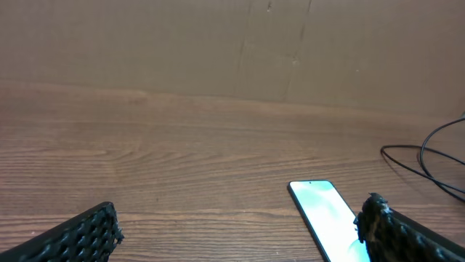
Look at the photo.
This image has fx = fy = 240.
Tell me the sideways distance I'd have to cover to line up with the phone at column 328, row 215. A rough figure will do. 131 mm to the right.
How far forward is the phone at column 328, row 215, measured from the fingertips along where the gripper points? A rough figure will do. 167 mm.
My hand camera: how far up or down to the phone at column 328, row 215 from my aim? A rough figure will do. 171 mm down.
